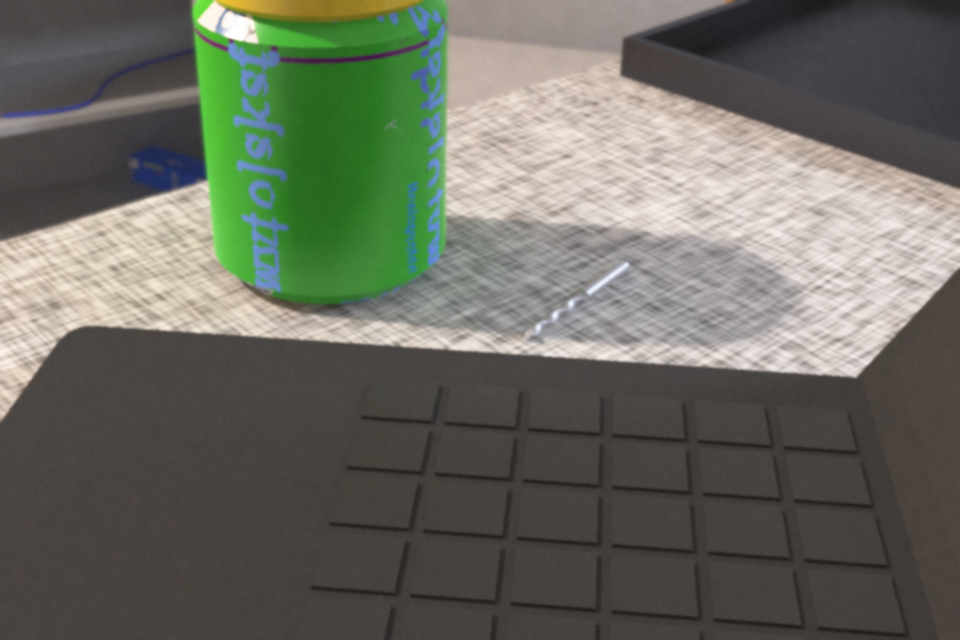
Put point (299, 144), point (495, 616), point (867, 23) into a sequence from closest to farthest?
point (495, 616)
point (299, 144)
point (867, 23)

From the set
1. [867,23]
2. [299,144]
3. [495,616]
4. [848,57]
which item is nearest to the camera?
[495,616]

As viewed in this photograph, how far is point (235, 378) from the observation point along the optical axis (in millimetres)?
311

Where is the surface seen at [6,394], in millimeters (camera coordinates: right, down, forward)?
(-117, 18, 324)

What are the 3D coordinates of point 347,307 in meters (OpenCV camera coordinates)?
(-0.037, -0.003, 0.365)

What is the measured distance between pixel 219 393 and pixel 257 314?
0.192 feet

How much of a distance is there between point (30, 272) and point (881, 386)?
0.237m

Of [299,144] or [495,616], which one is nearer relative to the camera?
[495,616]

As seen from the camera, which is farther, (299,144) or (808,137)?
(808,137)

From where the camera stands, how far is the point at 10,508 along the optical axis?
0.267m

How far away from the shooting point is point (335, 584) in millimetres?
248

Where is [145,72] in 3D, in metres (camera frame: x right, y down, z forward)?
(-0.423, -0.313, 1.650)

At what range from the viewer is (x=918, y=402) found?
288 millimetres

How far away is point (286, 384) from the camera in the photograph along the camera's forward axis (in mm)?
309

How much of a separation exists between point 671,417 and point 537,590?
67 mm

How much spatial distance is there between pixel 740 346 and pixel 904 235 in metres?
0.094

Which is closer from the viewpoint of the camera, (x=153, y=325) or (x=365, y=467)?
(x=365, y=467)

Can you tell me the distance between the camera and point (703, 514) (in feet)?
0.888

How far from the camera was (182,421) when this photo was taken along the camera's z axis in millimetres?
295

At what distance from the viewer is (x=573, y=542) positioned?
261 mm

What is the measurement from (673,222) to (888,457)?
14.5 cm

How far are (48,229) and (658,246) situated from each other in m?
0.188

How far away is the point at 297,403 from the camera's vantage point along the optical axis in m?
0.302
